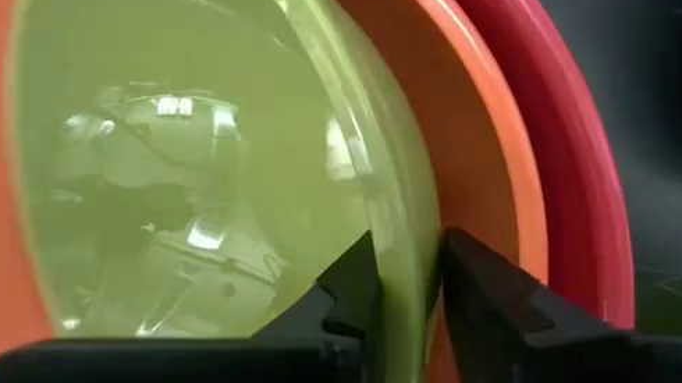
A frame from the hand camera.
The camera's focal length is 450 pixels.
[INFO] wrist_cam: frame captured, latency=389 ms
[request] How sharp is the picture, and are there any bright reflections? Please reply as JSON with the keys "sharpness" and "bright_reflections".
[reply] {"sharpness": "somewhat soft and blurry", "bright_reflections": true}
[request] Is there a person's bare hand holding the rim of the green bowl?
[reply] No, dark gripper fingers are at the rim instead.
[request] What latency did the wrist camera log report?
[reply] The log reported a latency of 389 ms.
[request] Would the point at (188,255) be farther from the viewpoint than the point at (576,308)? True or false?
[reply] true
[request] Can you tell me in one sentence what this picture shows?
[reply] A close-up of a dark two-fingered gripper at the rim of a shiny green bowl, which is nested inside an orange one and a pinkish-red one.
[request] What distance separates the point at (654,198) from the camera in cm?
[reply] ~18.6cm
